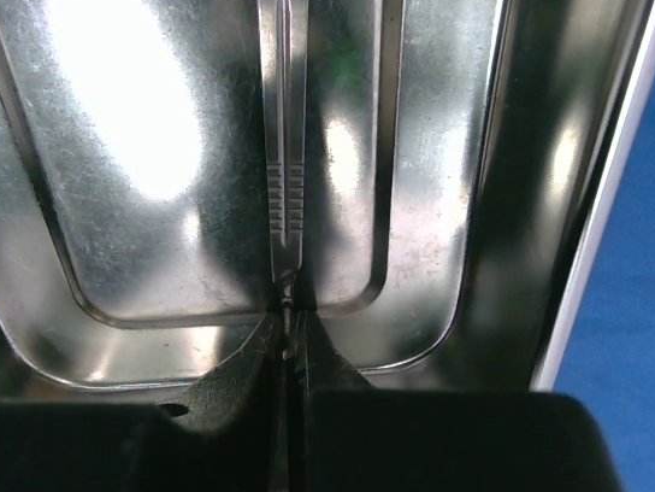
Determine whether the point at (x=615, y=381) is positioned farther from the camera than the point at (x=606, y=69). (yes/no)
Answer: Yes.
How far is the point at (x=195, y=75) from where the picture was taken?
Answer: Approximately 111 mm.
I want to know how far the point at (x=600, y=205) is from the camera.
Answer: Approximately 87 mm.
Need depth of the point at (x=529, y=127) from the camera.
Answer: Approximately 107 mm.
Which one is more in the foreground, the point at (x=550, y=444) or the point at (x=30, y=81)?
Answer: The point at (x=550, y=444).
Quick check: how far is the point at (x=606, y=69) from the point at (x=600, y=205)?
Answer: Approximately 23 mm.
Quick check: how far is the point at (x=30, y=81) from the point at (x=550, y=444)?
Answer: Approximately 124 mm.
